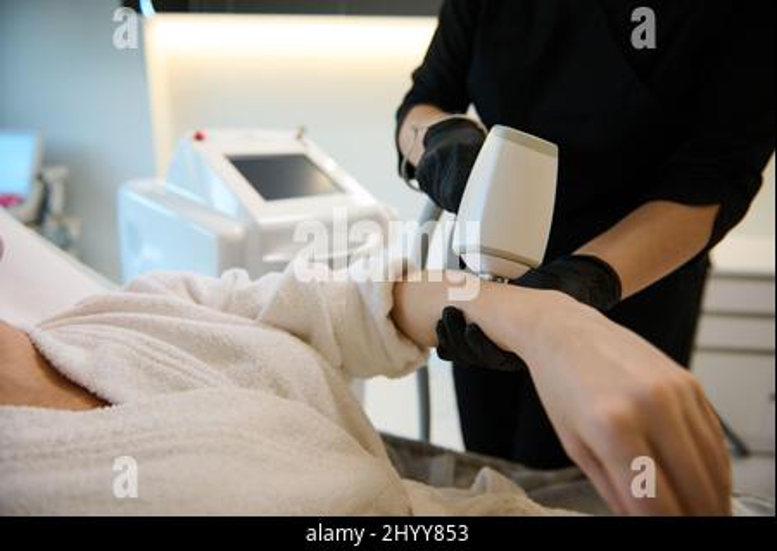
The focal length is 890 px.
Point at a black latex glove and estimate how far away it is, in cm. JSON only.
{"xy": [549, 277], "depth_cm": 91.1}
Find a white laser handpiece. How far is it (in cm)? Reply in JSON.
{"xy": [508, 204], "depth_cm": 80.1}
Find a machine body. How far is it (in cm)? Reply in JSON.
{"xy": [239, 202], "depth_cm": 138.3}
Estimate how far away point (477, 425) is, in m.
1.294
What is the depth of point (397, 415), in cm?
189.2
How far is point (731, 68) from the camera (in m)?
1.016
